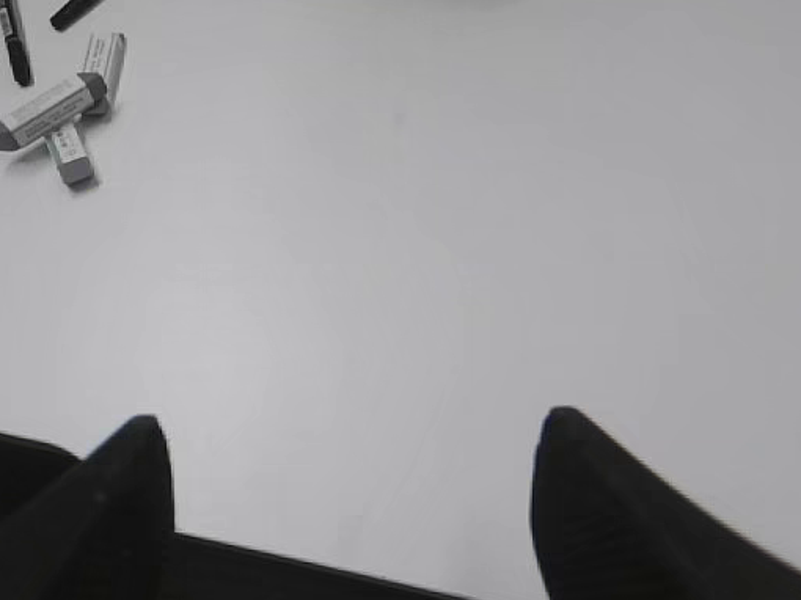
the erasers at column 47, row 110 distance to camera (mm) ... 390
the erasers at column 47, row 110 lateral side ... left
